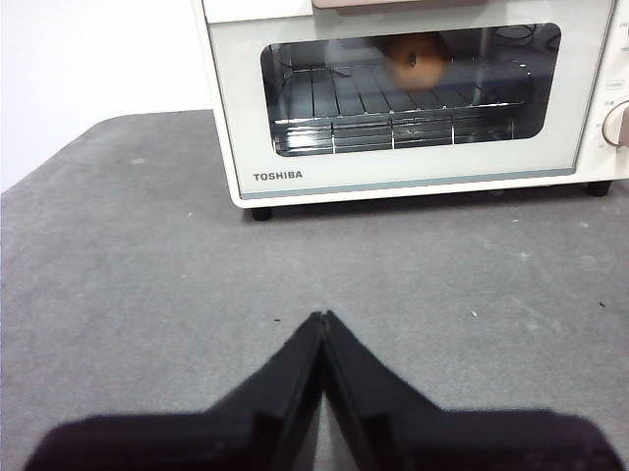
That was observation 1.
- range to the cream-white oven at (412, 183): 39.0 cm
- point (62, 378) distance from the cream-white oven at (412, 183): 29.9 cm
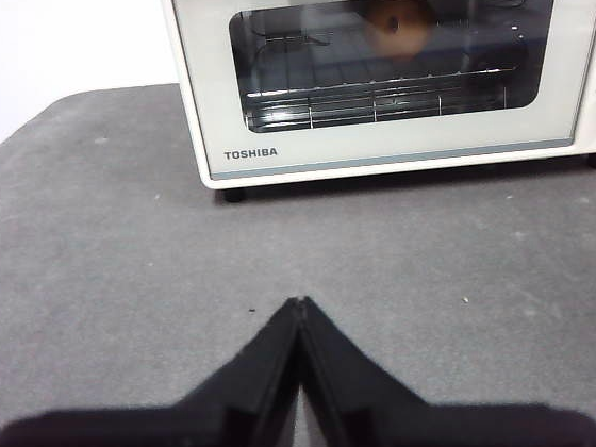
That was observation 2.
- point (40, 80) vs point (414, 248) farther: point (40, 80)
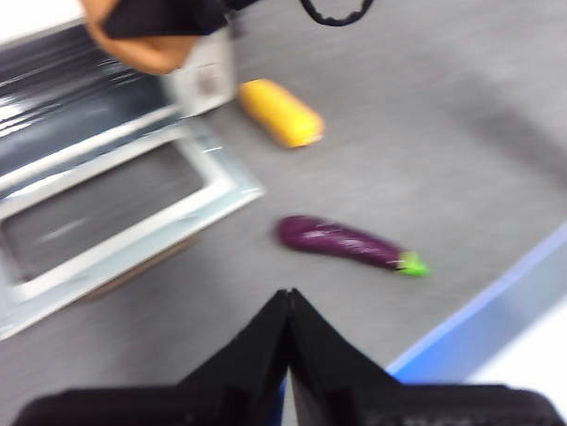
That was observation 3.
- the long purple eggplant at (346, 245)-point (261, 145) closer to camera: the long purple eggplant at (346, 245)
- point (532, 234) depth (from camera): 51.8 cm
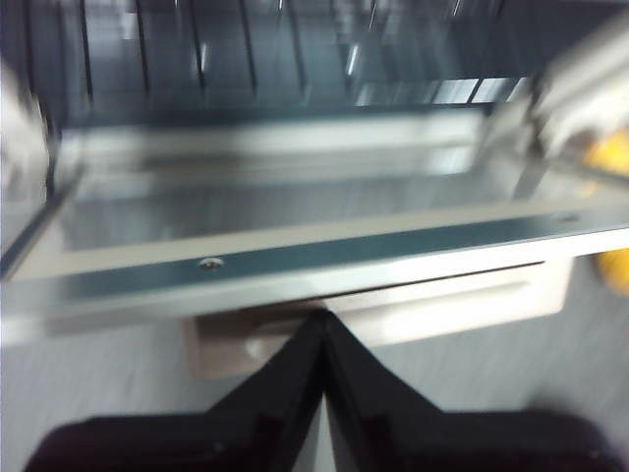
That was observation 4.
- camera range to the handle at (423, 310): 17.1 cm
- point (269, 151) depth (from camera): 25.6 cm
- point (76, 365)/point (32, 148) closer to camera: point (32, 148)
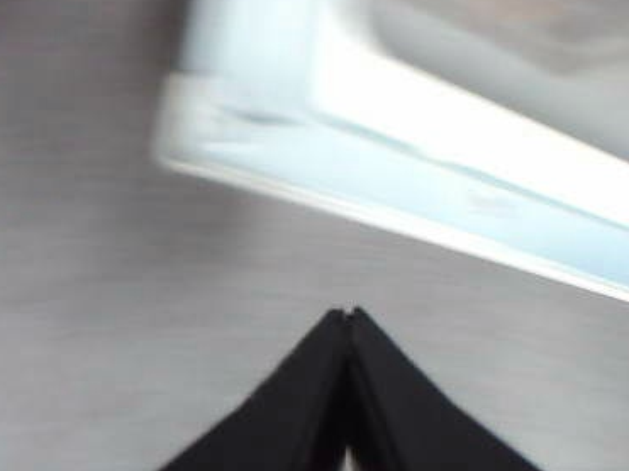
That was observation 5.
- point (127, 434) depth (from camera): 20.7 cm
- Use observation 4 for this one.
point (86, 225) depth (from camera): 20.0 cm
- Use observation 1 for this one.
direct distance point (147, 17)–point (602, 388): 75.7 cm
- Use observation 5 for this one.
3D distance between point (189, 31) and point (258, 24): 5.6 cm
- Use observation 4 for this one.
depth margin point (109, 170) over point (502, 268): 6.0 cm
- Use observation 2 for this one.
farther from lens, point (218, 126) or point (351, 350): point (218, 126)
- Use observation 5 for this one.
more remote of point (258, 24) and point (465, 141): point (465, 141)
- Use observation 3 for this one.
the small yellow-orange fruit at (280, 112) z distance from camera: 56.1 cm
